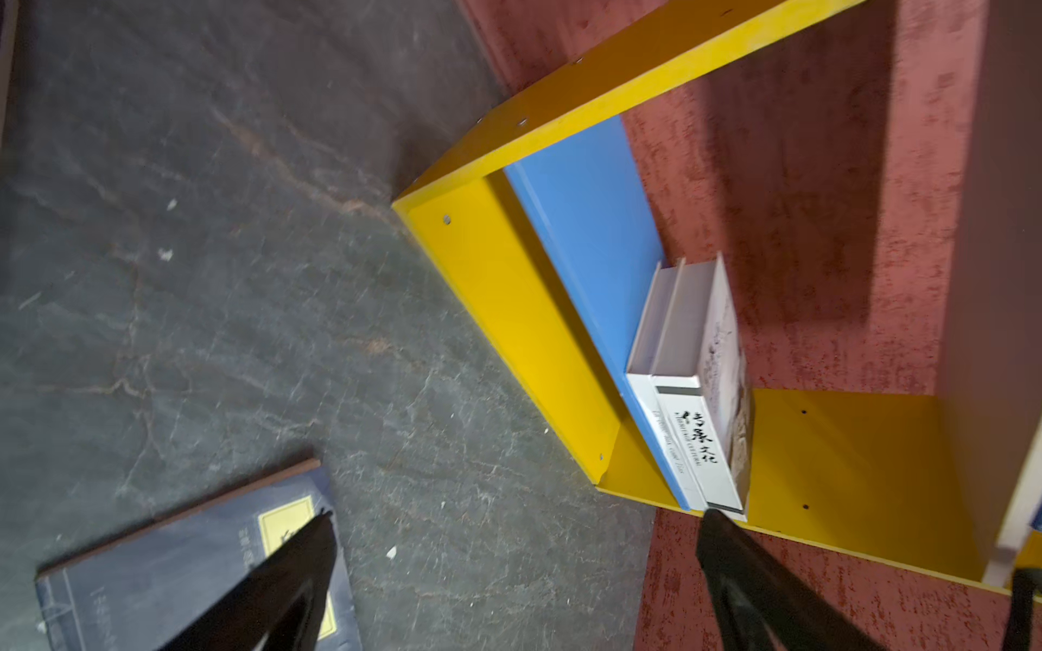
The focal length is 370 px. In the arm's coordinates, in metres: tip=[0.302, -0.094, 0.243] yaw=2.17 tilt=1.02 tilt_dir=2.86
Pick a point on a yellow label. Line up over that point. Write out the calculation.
Yellow label: at (280, 523)
Spot straight below the gripper: (241, 431)
Error right in the image: about 0.019 m
Error up in the image: about -0.055 m
Image right, in the arm's axes = (cos(yaw), sin(yaw)) = (cos(2.17), sin(2.17)) = (-0.564, 0.826)
Image up, in the arm's axes = (-sin(yaw), cos(yaw)) = (-0.826, -0.564)
Move = error right * image right + error up * image up = 0.019 * (-0.564, 0.826) + (-0.055) * (-0.826, -0.564) = (0.035, 0.047) m
Target = tip + move = (0.302, -0.094) + (0.035, 0.047) = (0.337, -0.047) m
Length of the move = sqrt(0.035^2 + 0.047^2) = 0.059 m
Already lined up (within 0.02 m)? 0.059 >= 0.02, so no
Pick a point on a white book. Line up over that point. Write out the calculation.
White book: at (649, 331)
Spot straight below the gripper: (241, 431)
Error right in the image: about 0.310 m
Error up in the image: about 0.071 m
Image right, in the arm's axes = (cos(yaw), sin(yaw)) = (cos(2.17), sin(2.17)) = (-0.564, 0.826)
Image up, in the arm's axes = (-sin(yaw), cos(yaw)) = (-0.826, -0.564)
Move = error right * image right + error up * image up = 0.310 * (-0.564, 0.826) + 0.071 * (-0.826, -0.564) = (-0.233, 0.216) m
Target = tip + move = (0.302, -0.094) + (-0.233, 0.216) = (0.069, 0.122) m
Length of the move = sqrt((-0.233)^2 + 0.216^2) = 0.318 m
Already lined up (within 0.02 m)? 0.318 >= 0.02, so no
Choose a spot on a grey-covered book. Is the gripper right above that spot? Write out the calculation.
Grey-covered book: at (121, 598)
Spot straight below the gripper: (241, 431)
Error right in the image: about -0.049 m
Error up in the image: about -0.075 m
Image right, in the arm's axes = (cos(yaw), sin(yaw)) = (cos(2.17), sin(2.17)) = (-0.564, 0.826)
Image up, in the arm's axes = (-sin(yaw), cos(yaw)) = (-0.826, -0.564)
Move = error right * image right + error up * image up = -0.049 * (-0.564, 0.826) + (-0.075) * (-0.826, -0.564) = (0.090, 0.002) m
Target = tip + move = (0.302, -0.094) + (0.090, 0.002) = (0.392, -0.092) m
Length of the move = sqrt(0.090^2 + 0.002^2) = 0.090 m
Lined up (within 0.02 m)? 0.090 >= 0.02, so no
